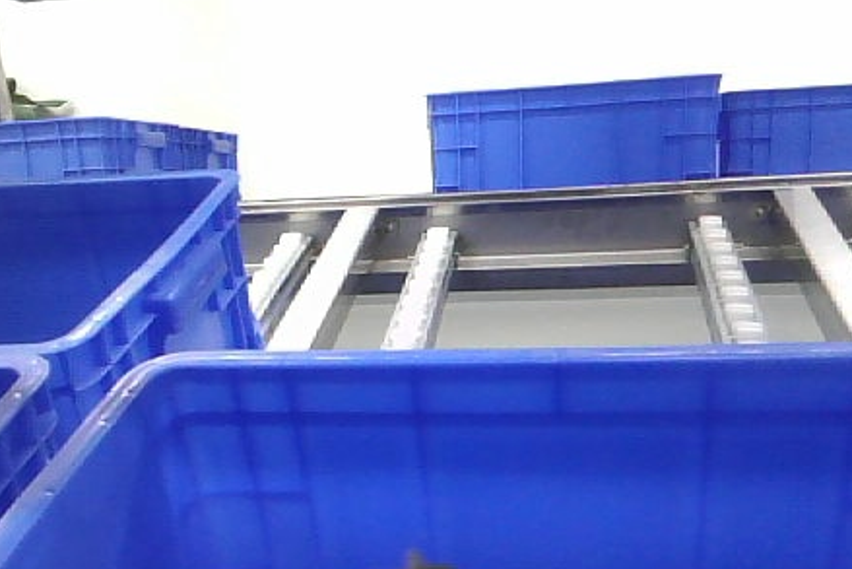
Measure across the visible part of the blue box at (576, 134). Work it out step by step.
Actual size ≈ 42.1 cm
Endpoints: (433, 143), (717, 126)
Size in pixels = sqrt((717 - 433)^2 + (143 - 126)^2) = 285 px
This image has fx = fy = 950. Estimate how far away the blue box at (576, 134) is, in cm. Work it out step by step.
Depth = focal length * actual size / size in pixels = 950 * 42.1 / 285 = 140.3 cm
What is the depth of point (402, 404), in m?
0.47
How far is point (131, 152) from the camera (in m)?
1.66
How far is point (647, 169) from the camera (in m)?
1.44
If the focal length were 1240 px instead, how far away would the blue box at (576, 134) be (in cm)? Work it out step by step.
Depth = focal length * actual size / size in pixels = 1240 * 42.1 / 285 = 183.2 cm
